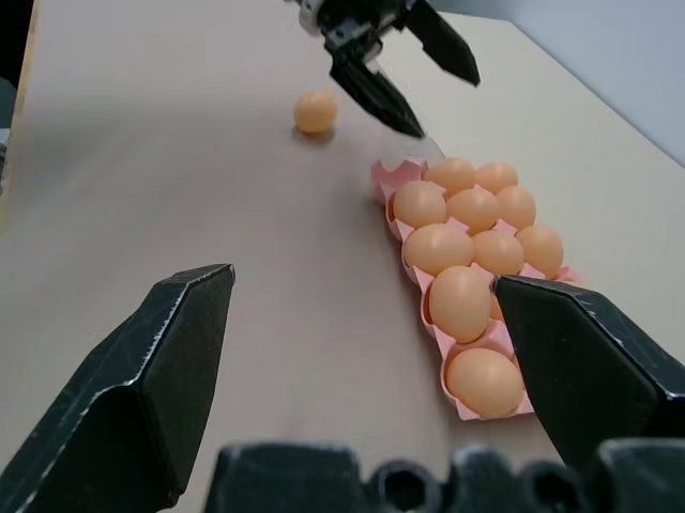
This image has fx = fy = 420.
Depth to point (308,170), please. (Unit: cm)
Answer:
Looks like 37.9 cm.
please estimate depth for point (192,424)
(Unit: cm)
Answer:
About 7.2 cm.
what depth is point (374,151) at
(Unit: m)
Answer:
0.423 m, roughly.
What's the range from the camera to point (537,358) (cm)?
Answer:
Maybe 8.4 cm.
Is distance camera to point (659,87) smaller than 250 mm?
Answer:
no
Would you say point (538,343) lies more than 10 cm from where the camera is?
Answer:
no
